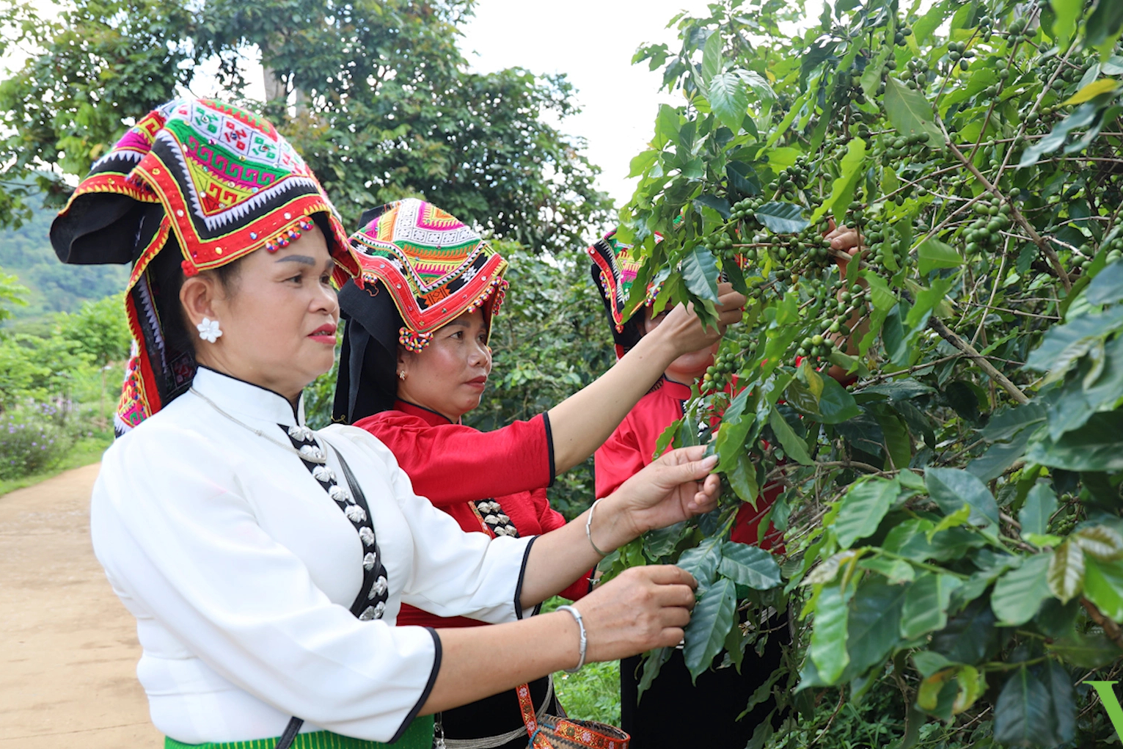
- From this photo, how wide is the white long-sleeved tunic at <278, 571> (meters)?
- 0.460 meters.
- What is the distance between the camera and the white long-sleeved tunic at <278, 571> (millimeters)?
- 1334 millimeters.
